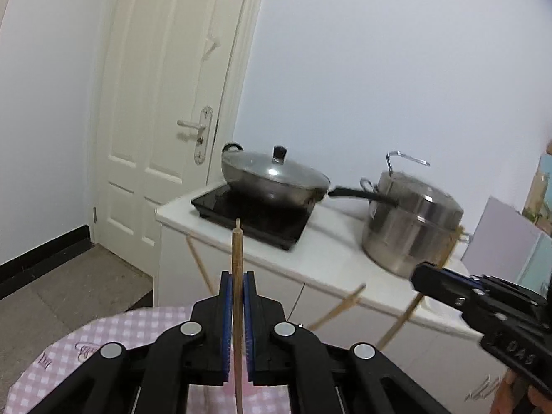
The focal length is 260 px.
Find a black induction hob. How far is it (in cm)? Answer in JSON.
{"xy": [257, 216], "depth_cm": 63.8}
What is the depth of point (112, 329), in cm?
36.5
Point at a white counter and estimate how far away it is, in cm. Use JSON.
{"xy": [323, 266], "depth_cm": 56.1}
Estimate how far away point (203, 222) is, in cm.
63.4
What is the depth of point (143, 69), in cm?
107.7
